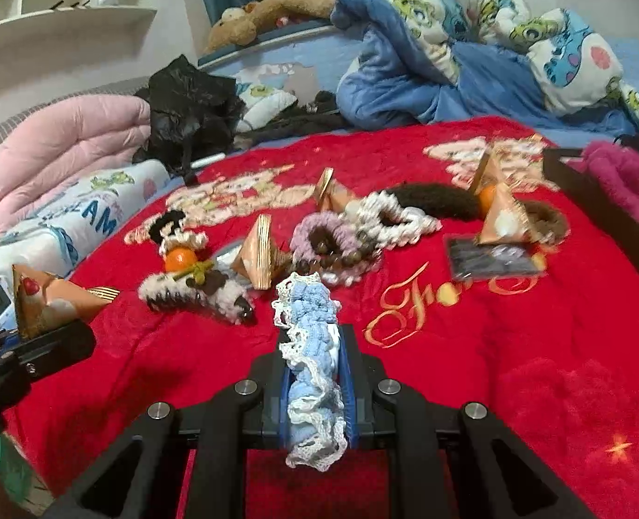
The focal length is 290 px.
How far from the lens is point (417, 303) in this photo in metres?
0.190

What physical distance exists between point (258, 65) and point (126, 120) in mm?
703

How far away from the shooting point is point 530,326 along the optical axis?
0.137 m

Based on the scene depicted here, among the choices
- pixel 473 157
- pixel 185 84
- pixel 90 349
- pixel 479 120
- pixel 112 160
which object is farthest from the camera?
pixel 185 84

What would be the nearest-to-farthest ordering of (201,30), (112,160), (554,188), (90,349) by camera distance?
(90,349) < (554,188) < (112,160) < (201,30)

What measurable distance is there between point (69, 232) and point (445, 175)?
0.669 metres

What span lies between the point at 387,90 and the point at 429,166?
0.510 metres

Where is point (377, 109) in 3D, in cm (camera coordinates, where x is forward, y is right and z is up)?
(76.3, 17.5, 45.0)

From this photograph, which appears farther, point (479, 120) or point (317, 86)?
point (317, 86)

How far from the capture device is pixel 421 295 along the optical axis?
0.194 meters

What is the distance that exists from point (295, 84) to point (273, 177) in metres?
0.965

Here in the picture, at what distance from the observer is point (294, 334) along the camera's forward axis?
10.2 cm

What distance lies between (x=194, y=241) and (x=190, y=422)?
0.803 ft

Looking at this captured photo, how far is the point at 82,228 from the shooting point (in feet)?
1.415

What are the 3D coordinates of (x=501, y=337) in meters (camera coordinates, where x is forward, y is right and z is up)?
(0.140, 0.108, -0.046)

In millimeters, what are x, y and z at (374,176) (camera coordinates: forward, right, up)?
(426, 86, 128)

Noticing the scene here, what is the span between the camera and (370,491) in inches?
3.76

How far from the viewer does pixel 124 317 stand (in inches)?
9.24

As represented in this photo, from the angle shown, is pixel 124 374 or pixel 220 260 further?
pixel 220 260

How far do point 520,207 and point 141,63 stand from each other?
6.561 feet

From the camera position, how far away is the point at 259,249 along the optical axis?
218mm

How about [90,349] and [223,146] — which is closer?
[90,349]

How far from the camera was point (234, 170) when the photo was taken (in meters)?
0.660
